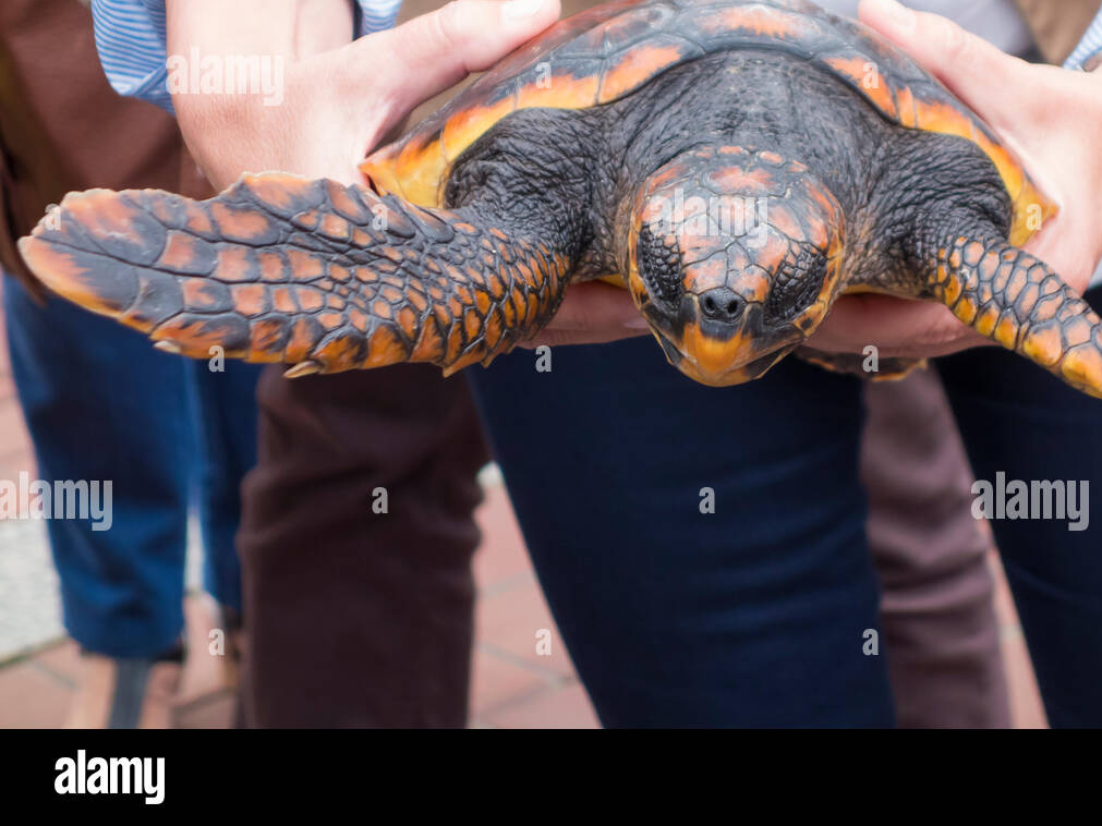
Between the brown trousers located at (x=419, y=536) and the sea turtle, the lens is nearest to the sea turtle.
Between the spot at pixel (x=194, y=234) and the spot at pixel (x=993, y=214), the one that comes first in depth is the spot at pixel (x=194, y=234).
The dark blue trousers located at (x=1076, y=595) are at a depth of 0.85 m.
The turtle shell located at (x=674, y=40) and the brown trousers located at (x=419, y=536) sit about 0.49 m from each other.
Along the camera's viewing axis, the turtle shell is 0.77 m out.
The dark blue trousers located at (x=1076, y=595) lie at a distance from the sea turtle located at (x=648, y=206) of about 0.27 m.
The estimated depth of the spot at pixel (x=630, y=386) from the camera is 0.84 m.
The camera's distance to the spot at pixel (x=675, y=123) comes out to 0.77 m.
